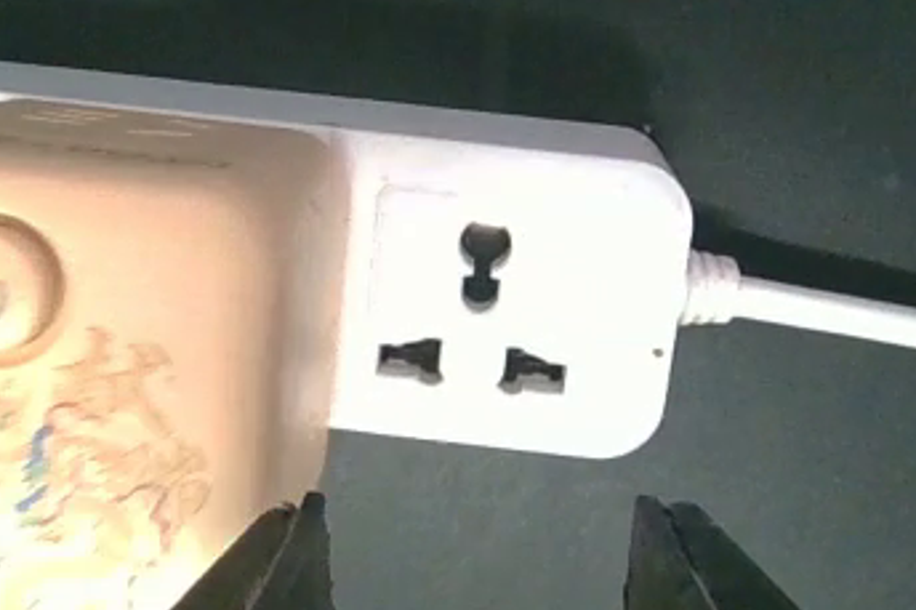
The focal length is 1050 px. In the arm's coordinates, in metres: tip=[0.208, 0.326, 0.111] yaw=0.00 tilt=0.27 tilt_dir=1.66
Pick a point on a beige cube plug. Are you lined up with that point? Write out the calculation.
Beige cube plug: at (35, 366)
Spot straight below the gripper: (485, 336)
Error right in the picture ≈ -0.043 m
Error up in the picture ≈ 0.015 m, after correcting for the viewing angle (in raw pixels, the point is below the landing spot)
Picture right, in the arm's axes = (cos(yaw), sin(yaw)) = (cos(0.00), sin(0.00)) = (1.000, 0.000)
Picture up, in the arm's axes = (-sin(yaw), cos(yaw)) = (0.000, 1.000)
Move = error right × picture right + error up × picture up = -0.043 × (1.000, 0.000) + 0.015 × (0.000, 1.000) = (-0.043, 0.015) m
Goal = tip + move = (0.208, 0.326) + (-0.043, 0.015) = (0.165, 0.341) m
Length of the move = √((-0.043)² + 0.015²) = 0.046 m
Lined up (within 0.02 m)? 0.046 ≥ 0.02, so no
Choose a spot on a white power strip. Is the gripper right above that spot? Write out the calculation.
White power strip: at (560, 222)
Spot straight below the gripper: (485, 336)
Error right in the picture ≈ 0.012 m
Error up in the picture ≈ 0.017 m
Picture right, in the arm's axes = (cos(yaw), sin(yaw)) = (cos(0.00), sin(0.00)) = (1.000, 0.000)
Picture up, in the arm's axes = (-sin(yaw), cos(yaw)) = (0.000, 1.000)
Move = error right × picture right + error up × picture up = 0.012 × (1.000, 0.000) + 0.017 × (0.000, 1.000) = (0.012, 0.017) m
Goal = tip + move = (0.208, 0.326) + (0.012, 0.017) = (0.220, 0.343) m
Length of the move = √(0.012² + 0.017²) = 0.021 m
Lined up (within 0.02 m)? 0.021 ≥ 0.02, so no
